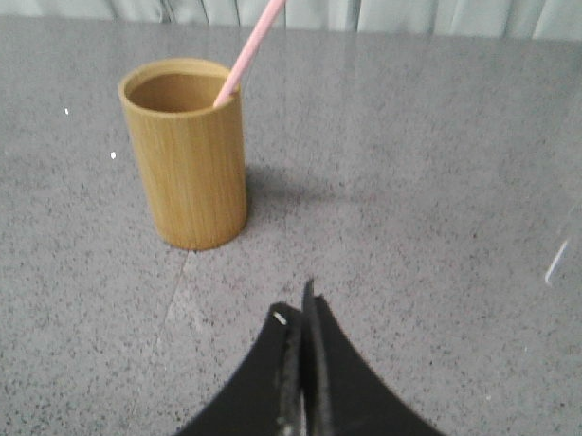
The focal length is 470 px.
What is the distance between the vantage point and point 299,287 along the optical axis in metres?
0.360

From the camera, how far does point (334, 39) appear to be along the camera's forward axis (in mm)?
677

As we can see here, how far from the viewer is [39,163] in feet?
1.530

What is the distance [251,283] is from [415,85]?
0.360m

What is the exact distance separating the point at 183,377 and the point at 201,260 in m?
0.099

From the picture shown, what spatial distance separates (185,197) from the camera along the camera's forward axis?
0.344 meters

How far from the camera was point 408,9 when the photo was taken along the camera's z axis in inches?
26.41

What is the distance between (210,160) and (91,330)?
147 mm

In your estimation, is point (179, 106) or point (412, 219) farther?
point (412, 219)

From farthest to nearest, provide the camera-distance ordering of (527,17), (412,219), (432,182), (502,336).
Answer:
(527,17), (432,182), (412,219), (502,336)

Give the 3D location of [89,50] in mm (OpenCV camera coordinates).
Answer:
(-278, -231, 645)

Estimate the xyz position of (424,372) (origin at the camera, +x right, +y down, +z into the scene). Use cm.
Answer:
(8.8, 10.2, 31.2)

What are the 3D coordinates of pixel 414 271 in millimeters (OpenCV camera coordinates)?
(98, 42, 372)

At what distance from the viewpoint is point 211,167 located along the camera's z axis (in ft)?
1.088

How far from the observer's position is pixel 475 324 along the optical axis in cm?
33.8

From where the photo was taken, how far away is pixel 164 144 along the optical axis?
311mm

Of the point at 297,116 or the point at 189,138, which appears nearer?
the point at 189,138

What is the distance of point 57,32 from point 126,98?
1.564 ft

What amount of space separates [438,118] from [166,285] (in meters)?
0.353

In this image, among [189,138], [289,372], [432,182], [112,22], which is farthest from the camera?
[112,22]

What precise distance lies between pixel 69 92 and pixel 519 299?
531 millimetres

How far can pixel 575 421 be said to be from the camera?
29.0cm

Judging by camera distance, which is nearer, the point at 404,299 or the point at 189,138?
the point at 189,138
